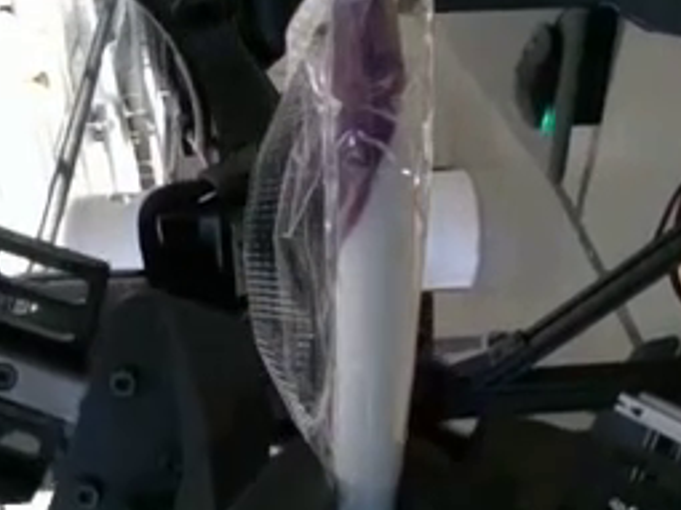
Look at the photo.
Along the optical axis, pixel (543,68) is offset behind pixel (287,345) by 886 millimeters.
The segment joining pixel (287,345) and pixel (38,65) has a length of 4856 millimeters.
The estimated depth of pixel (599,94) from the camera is 1006 millimeters.
